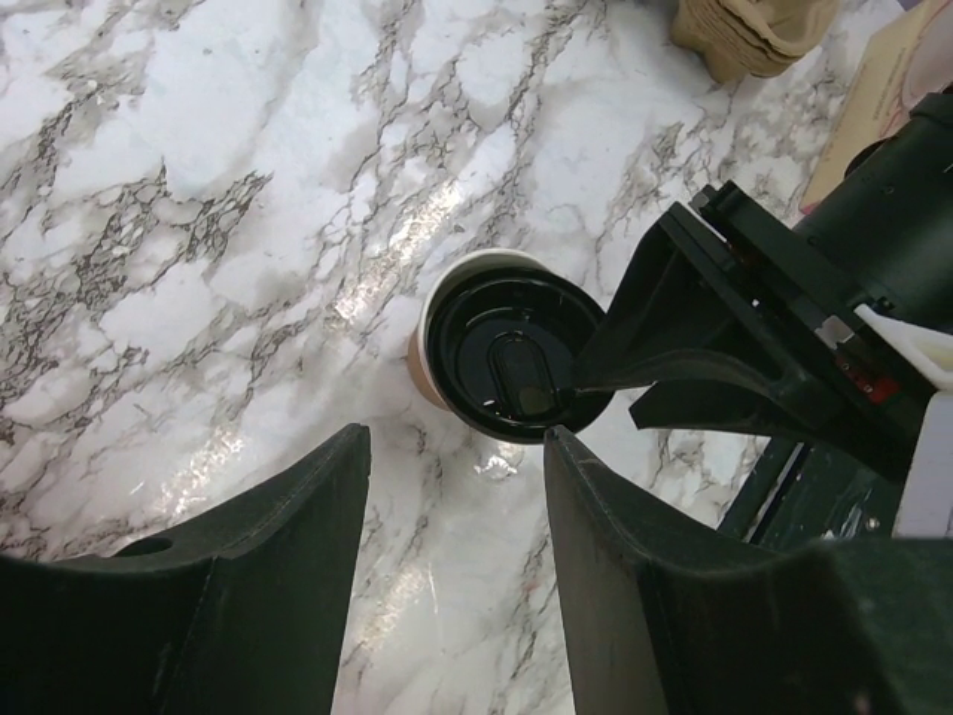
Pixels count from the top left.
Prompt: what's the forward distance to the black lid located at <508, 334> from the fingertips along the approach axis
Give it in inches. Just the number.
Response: 4.5

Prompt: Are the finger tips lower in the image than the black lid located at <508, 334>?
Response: yes

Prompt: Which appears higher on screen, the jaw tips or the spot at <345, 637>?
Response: the jaw tips

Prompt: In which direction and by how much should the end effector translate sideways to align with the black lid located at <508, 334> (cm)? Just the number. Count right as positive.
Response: 2.0

